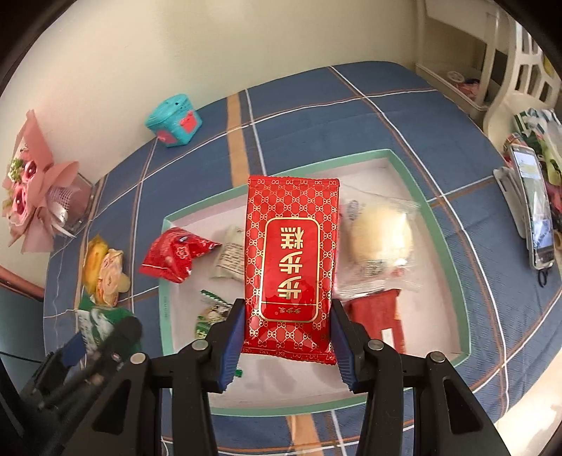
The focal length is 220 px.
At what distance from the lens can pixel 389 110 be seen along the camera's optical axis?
0.867ft

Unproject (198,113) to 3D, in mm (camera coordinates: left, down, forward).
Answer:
(193, -300, 388)

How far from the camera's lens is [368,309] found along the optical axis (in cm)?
15.9

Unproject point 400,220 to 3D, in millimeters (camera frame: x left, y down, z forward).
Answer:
(-91, -21, 151)

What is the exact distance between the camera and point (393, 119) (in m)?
0.256

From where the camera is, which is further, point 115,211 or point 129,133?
point 129,133

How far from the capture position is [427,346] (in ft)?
0.503

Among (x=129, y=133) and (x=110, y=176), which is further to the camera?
(x=110, y=176)

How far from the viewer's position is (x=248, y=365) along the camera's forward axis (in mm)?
188

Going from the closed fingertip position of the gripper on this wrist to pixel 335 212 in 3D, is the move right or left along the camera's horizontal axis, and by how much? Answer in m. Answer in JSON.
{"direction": "right", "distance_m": 0.029}

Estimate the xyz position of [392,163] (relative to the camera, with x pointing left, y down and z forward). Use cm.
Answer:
(-12.3, -9.5, 21.1)

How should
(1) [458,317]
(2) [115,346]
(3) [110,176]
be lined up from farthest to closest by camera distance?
1. (3) [110,176]
2. (1) [458,317]
3. (2) [115,346]

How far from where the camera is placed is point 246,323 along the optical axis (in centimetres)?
11.1

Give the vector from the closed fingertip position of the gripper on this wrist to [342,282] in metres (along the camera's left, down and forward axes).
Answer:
(-0.047, -0.008, 0.041)

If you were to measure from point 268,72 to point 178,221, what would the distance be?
1.233 feet

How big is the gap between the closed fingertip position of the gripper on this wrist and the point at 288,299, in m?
0.019

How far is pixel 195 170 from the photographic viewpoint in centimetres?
30.5

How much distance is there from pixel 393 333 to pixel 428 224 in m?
0.110

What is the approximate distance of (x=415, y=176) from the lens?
0.217 metres

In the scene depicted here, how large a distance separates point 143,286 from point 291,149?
0.281m

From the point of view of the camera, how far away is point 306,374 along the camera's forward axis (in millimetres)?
174

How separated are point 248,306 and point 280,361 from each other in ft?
0.342

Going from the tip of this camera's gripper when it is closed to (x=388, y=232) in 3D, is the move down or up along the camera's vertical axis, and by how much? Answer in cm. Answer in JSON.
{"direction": "up", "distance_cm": 4.8}

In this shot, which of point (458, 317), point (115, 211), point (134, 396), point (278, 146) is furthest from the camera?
point (115, 211)

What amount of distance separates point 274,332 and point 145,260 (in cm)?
18.1

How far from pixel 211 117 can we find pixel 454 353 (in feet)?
1.741

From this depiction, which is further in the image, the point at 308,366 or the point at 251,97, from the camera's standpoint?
the point at 251,97
